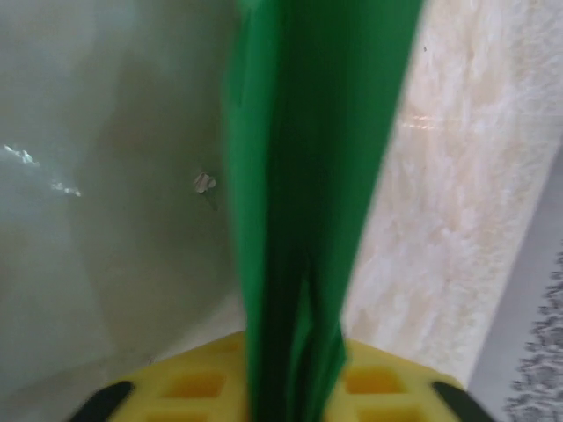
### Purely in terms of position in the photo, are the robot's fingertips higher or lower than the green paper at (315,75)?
lower

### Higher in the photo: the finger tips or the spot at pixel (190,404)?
the finger tips

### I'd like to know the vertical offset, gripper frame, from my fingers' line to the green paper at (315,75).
2.6 inches up

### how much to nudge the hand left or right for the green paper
0.3 inches to the right

